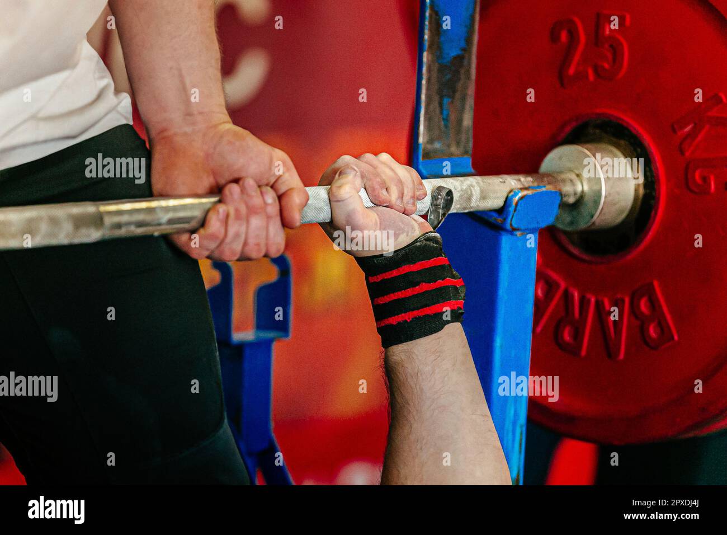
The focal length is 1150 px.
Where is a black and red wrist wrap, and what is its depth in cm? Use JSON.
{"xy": [413, 291], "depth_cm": 91.0}
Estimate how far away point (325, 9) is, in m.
1.295
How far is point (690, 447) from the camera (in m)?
1.060
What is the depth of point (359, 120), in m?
1.359
